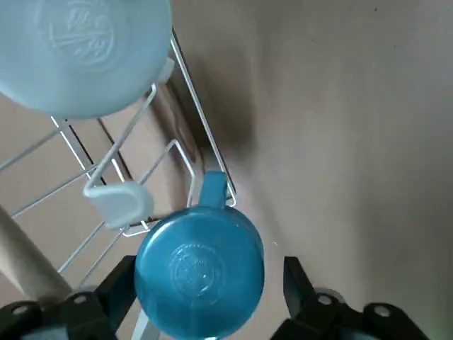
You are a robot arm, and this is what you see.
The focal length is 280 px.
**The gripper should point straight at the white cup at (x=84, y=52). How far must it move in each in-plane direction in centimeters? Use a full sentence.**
In the plane normal to the approach direction, the tool must move to align with the white cup at (x=84, y=52) by 3.7cm to the left and 9.8cm up.

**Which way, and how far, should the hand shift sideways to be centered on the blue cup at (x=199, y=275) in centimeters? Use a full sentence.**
The horizontal offset in the image from the tool tip to the blue cup at (x=199, y=275) is 0.4cm to the left.

